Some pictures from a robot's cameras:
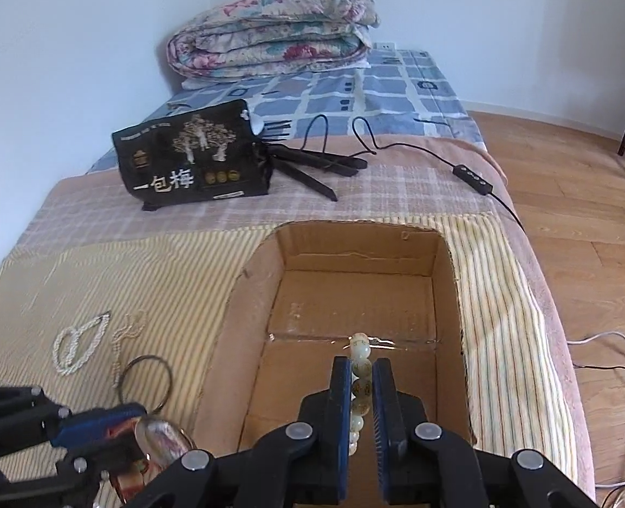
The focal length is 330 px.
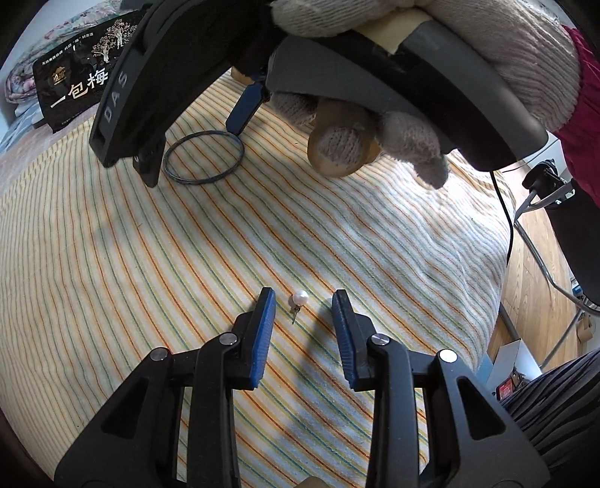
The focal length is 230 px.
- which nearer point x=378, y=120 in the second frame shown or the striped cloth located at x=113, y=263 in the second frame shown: point x=378, y=120 in the second frame shown
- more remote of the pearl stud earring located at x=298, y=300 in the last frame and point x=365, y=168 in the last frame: point x=365, y=168 in the last frame
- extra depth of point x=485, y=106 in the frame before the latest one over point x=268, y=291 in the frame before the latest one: 1095 millimeters
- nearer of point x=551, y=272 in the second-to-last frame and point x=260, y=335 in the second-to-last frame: point x=260, y=335 in the second-to-last frame
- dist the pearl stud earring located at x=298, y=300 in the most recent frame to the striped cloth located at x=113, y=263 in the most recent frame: 120 millimeters
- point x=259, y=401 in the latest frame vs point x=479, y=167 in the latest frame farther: point x=259, y=401 in the latest frame
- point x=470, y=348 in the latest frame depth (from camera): 120 millimeters
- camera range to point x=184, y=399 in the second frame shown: 84 millimeters
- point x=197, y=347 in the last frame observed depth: 101 millimeters
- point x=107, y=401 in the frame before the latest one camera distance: 275 millimeters
